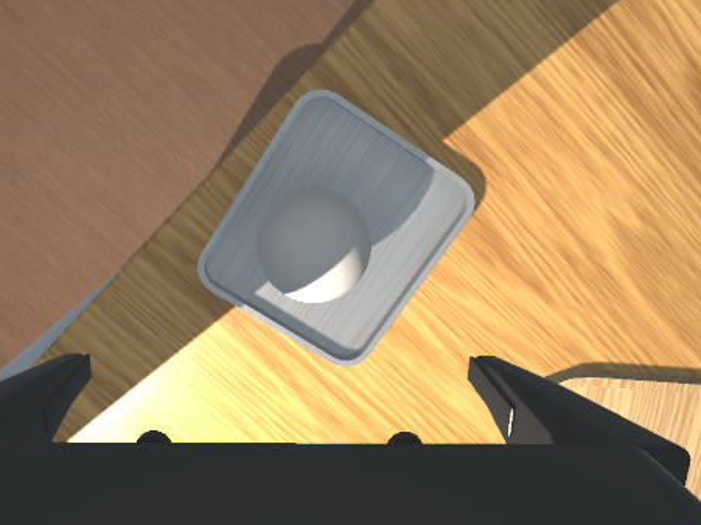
up or down in the picture so the gripper points at point (516, 92)
(A) down (B) up
-> B
Sideways and up-down adjustment to point the claw at the tray at (394, 207)?
(A) 3 in left, 0 in up (B) 3 in right, 0 in up
-> B
Check whether the ball lies right of the TCP.
(A) Yes (B) No
-> A
How far away along the pointing direction is the ball from the gripper fingertips?
(A) 10 in (B) 5 in
-> B
Lateral offset direction of point (535, 3) relative to the TCP: left or right?
(A) right (B) left
-> A
how much further forward from fingertips to the tray at (394, 207)
(A) 7 in (B) 12 in
-> A
